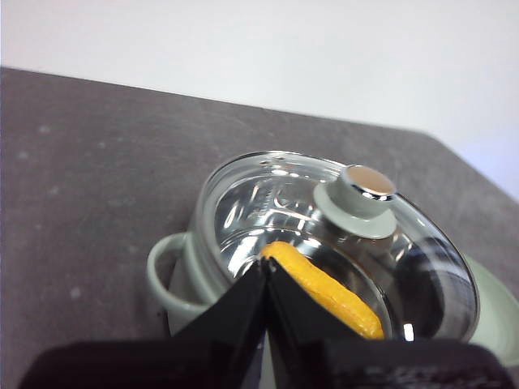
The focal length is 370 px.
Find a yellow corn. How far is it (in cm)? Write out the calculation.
Location: (328, 287)
Edges: (267, 246), (384, 334)
Span in pixels = sqrt((384 - 267)^2 + (334 - 246)^2) = 146 px
Physical span ≈ 12.3 cm
Distance from the camera = focal length * physical span / span in pixels = 370 * 12.3 / 146 = 31.2 cm
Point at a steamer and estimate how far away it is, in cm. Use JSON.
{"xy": [190, 279], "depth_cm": 25.6}
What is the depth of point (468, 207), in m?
0.745
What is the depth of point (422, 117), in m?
1.020
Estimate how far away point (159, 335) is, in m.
0.340
